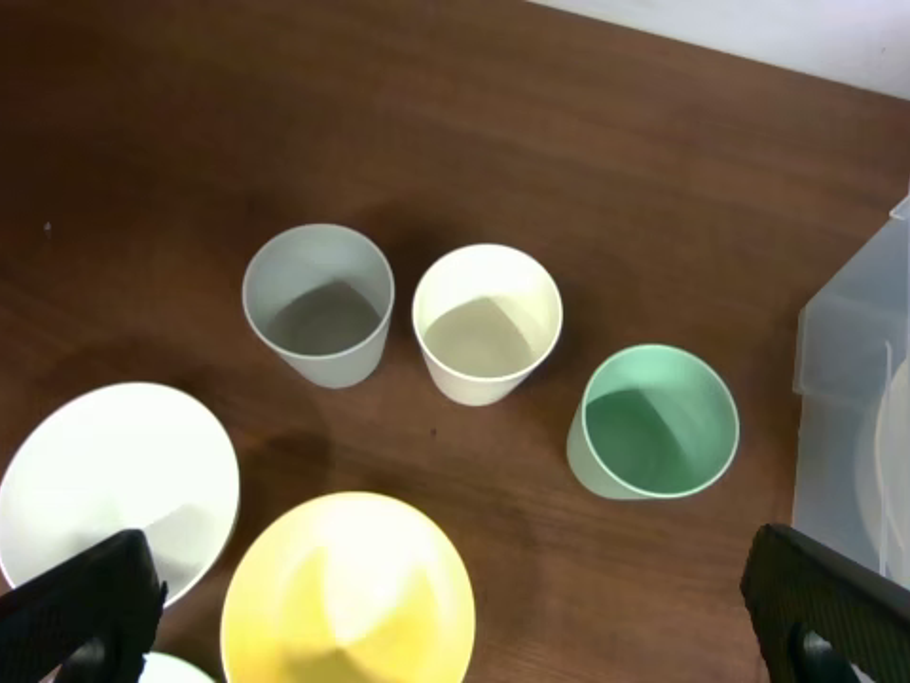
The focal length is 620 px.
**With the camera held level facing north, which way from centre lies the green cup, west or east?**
east

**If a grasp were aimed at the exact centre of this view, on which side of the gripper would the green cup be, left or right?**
right

